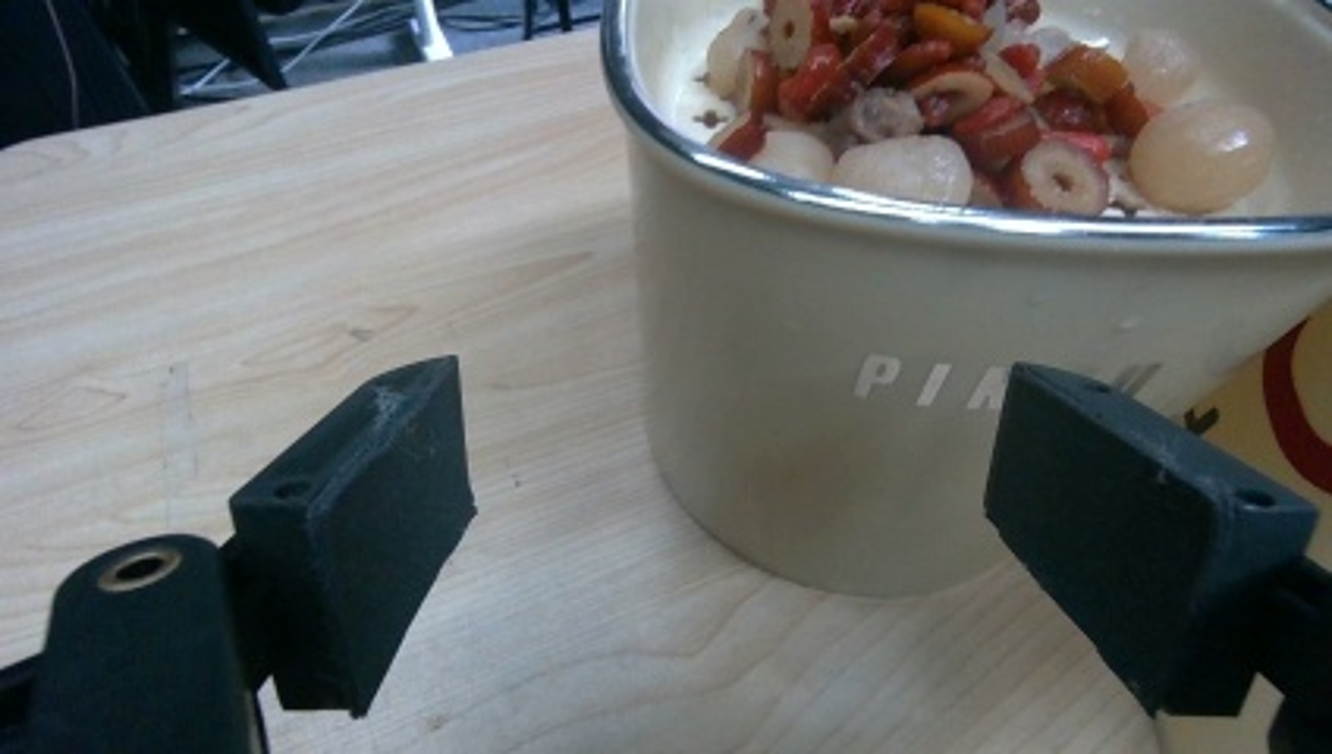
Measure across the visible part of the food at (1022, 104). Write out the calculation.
Physical size ≈ 11.3 cm
Edge pixels: (705, 76), (1271, 127)
Apparent size = √((1271 - 705)² + (127 - 76)²) = 568 px
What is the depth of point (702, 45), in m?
0.17
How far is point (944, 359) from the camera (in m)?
0.11
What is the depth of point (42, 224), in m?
0.29
